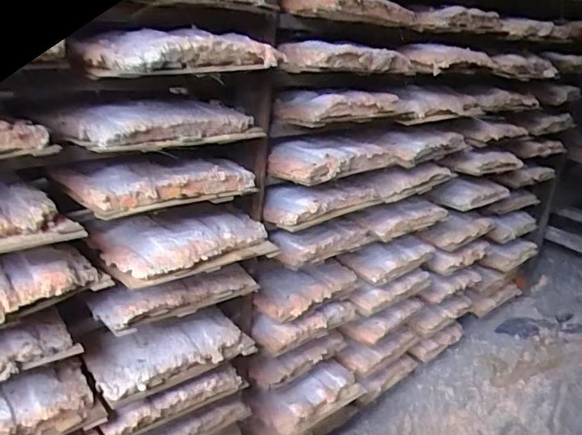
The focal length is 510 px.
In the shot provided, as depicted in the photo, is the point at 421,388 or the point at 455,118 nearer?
the point at 455,118

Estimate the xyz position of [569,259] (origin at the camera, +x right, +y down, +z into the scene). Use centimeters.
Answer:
(107.9, 16.4, 198.7)

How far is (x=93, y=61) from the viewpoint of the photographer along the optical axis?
20.57 inches

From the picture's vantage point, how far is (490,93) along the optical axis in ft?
3.355

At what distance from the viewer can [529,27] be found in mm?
952

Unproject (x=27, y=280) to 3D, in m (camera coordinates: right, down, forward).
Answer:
(-0.277, 0.066, 0.539)

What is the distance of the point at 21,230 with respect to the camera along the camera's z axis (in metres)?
0.515

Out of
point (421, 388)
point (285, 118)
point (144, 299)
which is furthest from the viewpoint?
point (421, 388)

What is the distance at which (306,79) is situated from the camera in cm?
71.9

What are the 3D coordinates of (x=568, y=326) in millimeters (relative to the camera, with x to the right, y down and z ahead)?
(835, 329, 1545)

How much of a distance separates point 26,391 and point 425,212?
0.729 metres

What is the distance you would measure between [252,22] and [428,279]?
70.6 cm

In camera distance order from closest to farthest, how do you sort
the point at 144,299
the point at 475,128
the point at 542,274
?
the point at 144,299, the point at 475,128, the point at 542,274

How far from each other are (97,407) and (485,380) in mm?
1009

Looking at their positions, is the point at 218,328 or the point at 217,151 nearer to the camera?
the point at 217,151

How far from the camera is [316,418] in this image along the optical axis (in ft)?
3.104

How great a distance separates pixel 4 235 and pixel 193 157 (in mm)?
256

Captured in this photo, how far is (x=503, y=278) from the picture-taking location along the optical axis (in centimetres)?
144.2

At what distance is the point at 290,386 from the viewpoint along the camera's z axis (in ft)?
3.234

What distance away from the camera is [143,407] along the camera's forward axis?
26.99 inches

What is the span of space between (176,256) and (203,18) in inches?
10.80

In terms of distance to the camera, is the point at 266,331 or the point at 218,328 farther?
the point at 266,331

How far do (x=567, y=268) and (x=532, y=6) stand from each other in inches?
47.02
